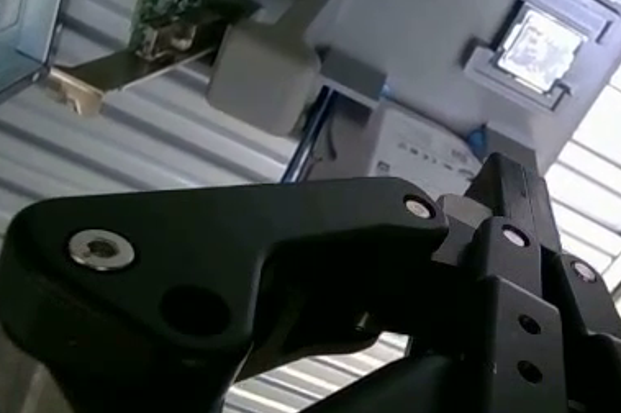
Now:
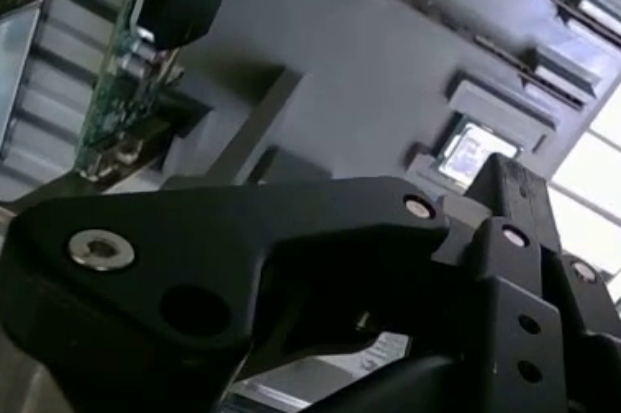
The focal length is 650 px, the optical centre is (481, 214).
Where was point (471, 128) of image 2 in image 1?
[532, 16]
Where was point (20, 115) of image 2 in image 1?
[66, 20]
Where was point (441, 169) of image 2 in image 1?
[500, 63]
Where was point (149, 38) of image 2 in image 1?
out of view
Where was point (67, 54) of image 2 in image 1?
out of view
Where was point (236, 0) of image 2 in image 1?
out of view
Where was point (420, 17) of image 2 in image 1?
out of view
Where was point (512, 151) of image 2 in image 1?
[575, 40]
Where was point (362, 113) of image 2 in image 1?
[418, 5]
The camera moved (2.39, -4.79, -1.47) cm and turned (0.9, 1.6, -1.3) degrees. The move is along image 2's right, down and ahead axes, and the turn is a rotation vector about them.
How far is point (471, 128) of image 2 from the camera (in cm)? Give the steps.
Same point in image 1: (532, 16)
Lens distortion: small
With the camera's turn undone = (532, 16) rotated by (-0.9, -1.6, 1.3) degrees = (518, 28)
Shift in y = 28 − 128 = -100 px
Pixels from centre = 28 − 214 = -186 px
Depth = (focal length × move down − pixels from centre × move ahead) / shift = (650 × (-4.79) − (-186) × (-1.47)) / (-100) = (-3113.5 − 273.42) / (-100) = -3386.92 / (-100) = 33.9 cm
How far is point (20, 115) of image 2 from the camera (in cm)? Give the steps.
Same point in image 1: (66, 20)
Lens distortion: small
With the camera's turn undone = (66, 20) rotated by (-0.9, -1.6, 1.3) degrees = (47, 18)
Shift in y = 18 − 115 = -97 px
Pixels from centre = 18 − 214 = -196 px
Depth = (focal length × move down − pixels from centre × move ahead) / shift = (650 × (-4.79) − (-196) × (-1.47)) / (-97) = (-3113.5 − 288.12) / (-97) = -3401.62 / (-97) = 35.1 cm
